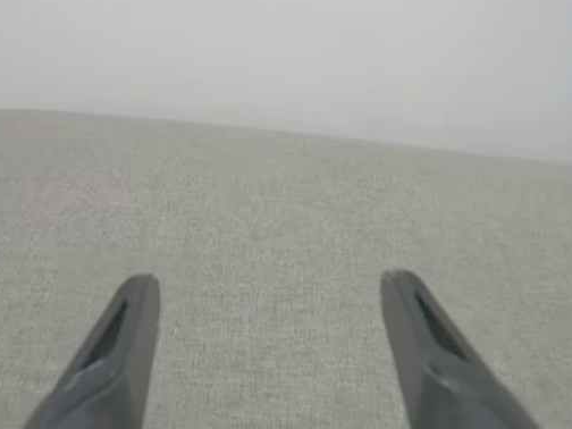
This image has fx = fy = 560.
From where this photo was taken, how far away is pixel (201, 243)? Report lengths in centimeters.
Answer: 32.7 cm
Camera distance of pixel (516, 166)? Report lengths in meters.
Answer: 0.464 m
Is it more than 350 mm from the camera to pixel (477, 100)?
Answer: yep
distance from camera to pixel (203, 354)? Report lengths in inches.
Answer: 10.2 in
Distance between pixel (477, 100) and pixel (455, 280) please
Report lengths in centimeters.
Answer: 39.4 cm
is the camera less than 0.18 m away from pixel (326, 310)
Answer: nope
